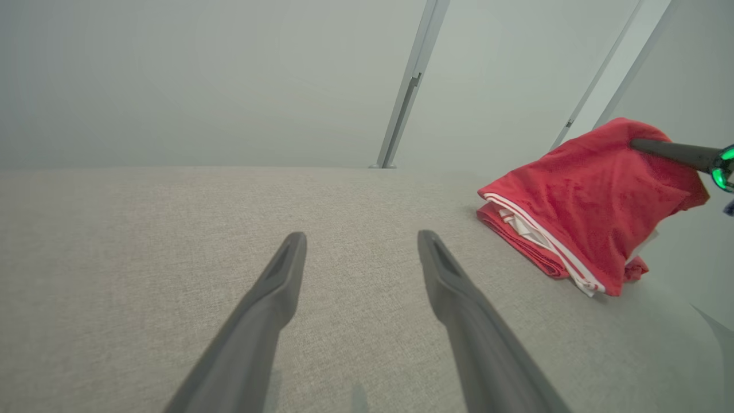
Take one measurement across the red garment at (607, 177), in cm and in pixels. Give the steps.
True size ≈ 19.8 cm
Endpoints: (535, 262), (651, 126)
Size in pixels = √((651 − 535)² + (262 − 126)²) = 179 px
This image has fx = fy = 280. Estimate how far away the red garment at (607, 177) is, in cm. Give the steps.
Depth = focal length × true size / size in pixels = 280 × 19.8 / 179 = 31.0 cm
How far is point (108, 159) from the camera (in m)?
0.50
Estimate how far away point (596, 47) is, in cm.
97.5
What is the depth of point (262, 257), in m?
0.21
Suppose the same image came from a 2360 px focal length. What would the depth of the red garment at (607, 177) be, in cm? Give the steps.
Depth = focal length × true size / size in pixels = 2360 × 19.8 / 179 = 261.1 cm
